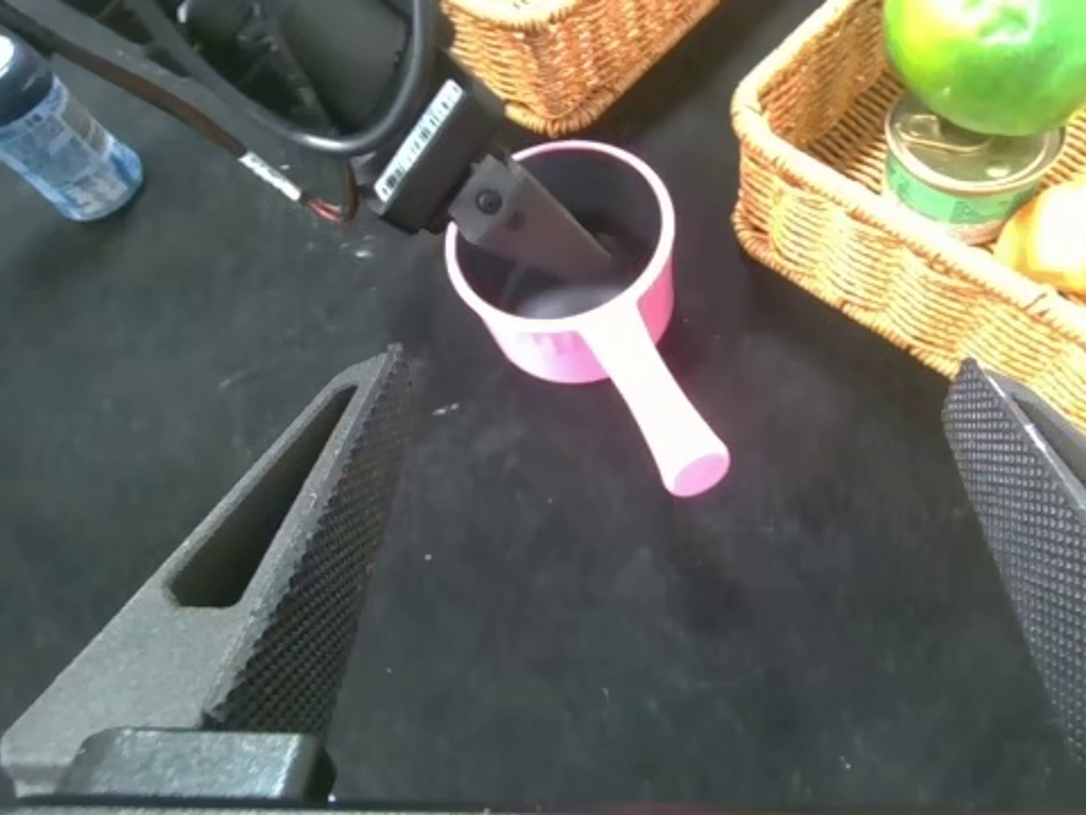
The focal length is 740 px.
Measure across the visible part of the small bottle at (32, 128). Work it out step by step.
Real size: about 4.6 cm
Edge pixels: (7, 162), (65, 87)
Size in the image = sqrt((65 - 7)^2 + (162 - 87)^2) = 95 px
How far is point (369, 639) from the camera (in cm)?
27.6
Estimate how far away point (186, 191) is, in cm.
38.8
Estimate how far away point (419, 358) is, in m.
0.325
